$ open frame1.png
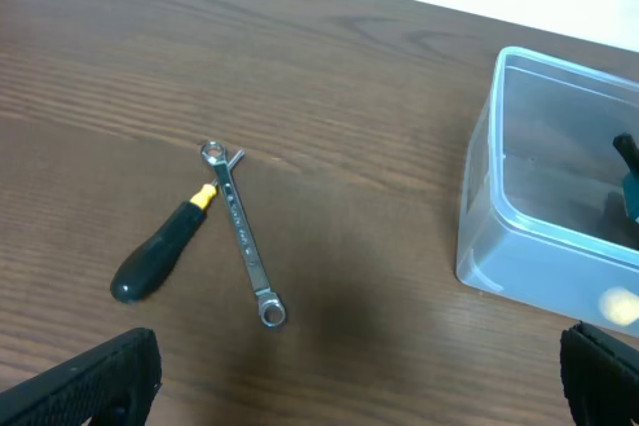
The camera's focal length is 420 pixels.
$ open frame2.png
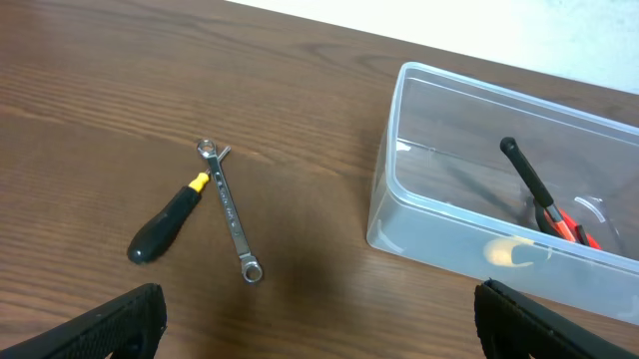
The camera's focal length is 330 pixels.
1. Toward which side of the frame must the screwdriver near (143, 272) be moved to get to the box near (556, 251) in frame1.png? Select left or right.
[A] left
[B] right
B
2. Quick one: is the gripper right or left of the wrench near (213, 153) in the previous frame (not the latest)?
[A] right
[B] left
A
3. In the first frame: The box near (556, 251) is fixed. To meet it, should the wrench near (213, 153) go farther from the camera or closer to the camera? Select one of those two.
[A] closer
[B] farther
A
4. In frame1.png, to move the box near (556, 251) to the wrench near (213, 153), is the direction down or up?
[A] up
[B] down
A
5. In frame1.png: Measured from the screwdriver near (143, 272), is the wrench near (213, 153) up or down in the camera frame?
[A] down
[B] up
B
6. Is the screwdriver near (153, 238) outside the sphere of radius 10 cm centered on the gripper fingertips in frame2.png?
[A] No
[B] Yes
B
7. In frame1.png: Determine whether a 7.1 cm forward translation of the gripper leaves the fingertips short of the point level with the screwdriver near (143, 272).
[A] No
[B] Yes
B
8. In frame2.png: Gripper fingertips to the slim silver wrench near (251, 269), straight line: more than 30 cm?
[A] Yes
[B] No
B
